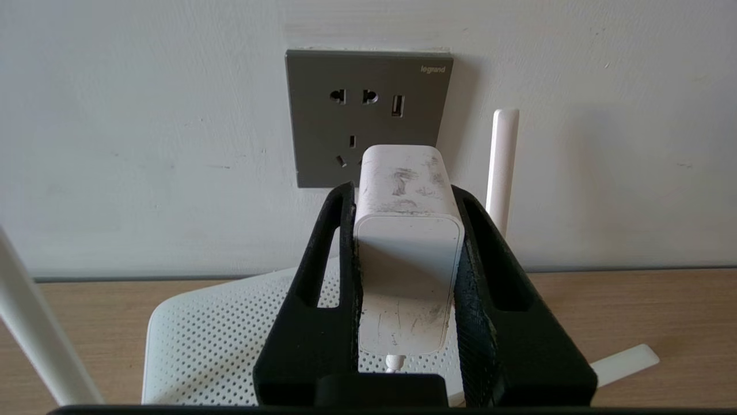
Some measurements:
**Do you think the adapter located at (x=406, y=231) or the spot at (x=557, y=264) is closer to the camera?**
The adapter located at (x=406, y=231), by the look of it.

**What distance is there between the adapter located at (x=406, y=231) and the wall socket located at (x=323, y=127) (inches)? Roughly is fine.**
Close to 6 in.

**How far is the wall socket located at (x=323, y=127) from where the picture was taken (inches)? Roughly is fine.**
Around 9 in.

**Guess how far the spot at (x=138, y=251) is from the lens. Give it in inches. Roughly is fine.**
12 in or so.

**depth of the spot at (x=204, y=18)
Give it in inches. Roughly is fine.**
That's 7 in.

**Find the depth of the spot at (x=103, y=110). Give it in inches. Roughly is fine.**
9 in.

